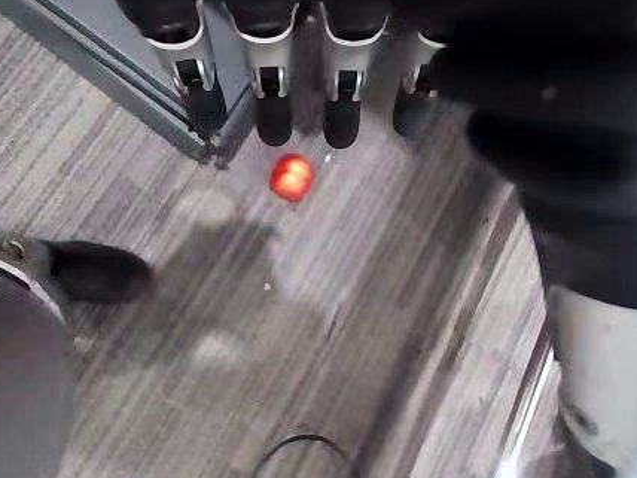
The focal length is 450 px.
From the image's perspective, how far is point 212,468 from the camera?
57.8 cm

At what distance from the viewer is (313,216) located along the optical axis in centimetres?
63.5

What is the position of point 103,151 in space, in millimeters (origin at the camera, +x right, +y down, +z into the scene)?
(-255, -104, 543)

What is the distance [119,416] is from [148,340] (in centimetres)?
9.4

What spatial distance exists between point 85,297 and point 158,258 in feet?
0.299

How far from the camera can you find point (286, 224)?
62.1cm

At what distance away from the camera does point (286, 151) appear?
62.4cm

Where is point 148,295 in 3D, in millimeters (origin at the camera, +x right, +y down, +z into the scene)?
(-210, 70, 560)

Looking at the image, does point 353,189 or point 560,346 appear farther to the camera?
point 353,189

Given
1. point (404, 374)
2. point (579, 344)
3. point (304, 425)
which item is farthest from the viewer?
point (404, 374)

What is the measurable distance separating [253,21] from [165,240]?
0.487 m

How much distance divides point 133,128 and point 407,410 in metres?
0.543

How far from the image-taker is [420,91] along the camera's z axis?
150 mm

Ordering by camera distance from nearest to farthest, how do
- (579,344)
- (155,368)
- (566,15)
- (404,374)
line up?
1. (566,15)
2. (579,344)
3. (155,368)
4. (404,374)

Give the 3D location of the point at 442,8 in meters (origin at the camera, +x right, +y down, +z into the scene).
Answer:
(0.017, -0.031, 0.060)

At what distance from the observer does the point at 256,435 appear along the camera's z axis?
598 mm

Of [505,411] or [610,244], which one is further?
[505,411]

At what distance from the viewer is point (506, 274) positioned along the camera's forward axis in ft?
2.458

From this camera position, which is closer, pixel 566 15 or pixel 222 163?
pixel 566 15

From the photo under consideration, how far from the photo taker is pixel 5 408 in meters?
0.162

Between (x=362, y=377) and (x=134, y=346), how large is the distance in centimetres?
31.2

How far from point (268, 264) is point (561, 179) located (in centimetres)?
56.2

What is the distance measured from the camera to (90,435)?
53.4 centimetres
